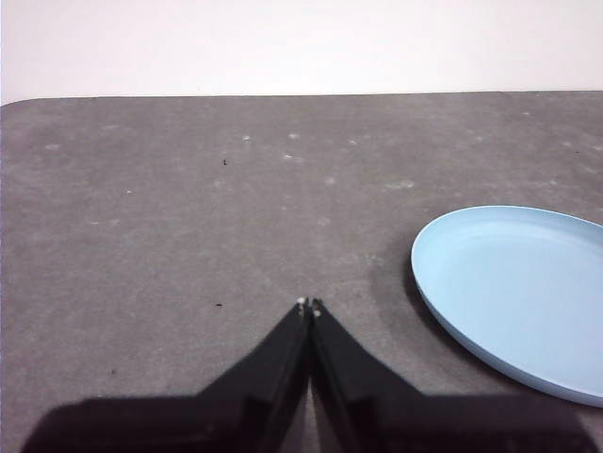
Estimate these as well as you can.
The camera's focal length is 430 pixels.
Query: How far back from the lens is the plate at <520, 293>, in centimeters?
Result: 31.3 cm.
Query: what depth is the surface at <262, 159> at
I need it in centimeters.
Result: 51.2 cm.
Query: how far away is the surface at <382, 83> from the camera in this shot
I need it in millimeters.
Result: 746 mm.
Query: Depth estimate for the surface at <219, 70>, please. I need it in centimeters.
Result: 69.9 cm.
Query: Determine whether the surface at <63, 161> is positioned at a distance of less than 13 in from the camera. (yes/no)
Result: No.
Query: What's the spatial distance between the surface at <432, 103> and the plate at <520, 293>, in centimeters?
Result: 48.5 cm.
